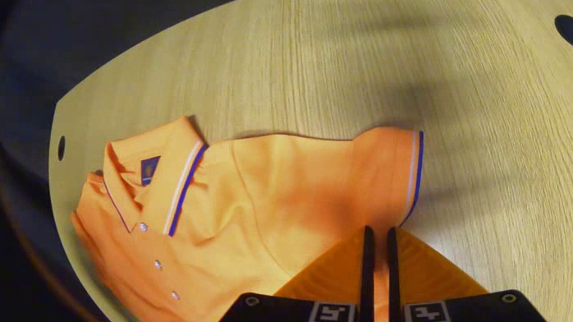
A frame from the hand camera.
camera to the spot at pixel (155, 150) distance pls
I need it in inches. 10.4 in.
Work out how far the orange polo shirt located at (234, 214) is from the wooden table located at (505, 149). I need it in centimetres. 22.0 cm.
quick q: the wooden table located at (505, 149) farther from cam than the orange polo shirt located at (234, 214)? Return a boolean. False
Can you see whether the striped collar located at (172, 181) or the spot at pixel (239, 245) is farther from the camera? The striped collar located at (172, 181).
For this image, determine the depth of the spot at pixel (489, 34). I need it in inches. 6.1 in.
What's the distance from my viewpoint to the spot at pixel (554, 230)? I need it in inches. 4.6 in.
